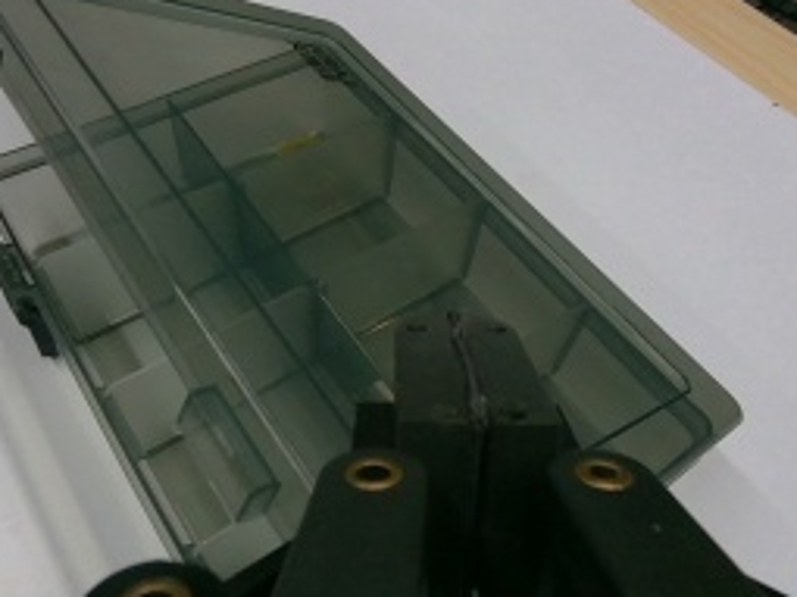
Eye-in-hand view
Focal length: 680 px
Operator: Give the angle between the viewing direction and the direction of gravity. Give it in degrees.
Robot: 36
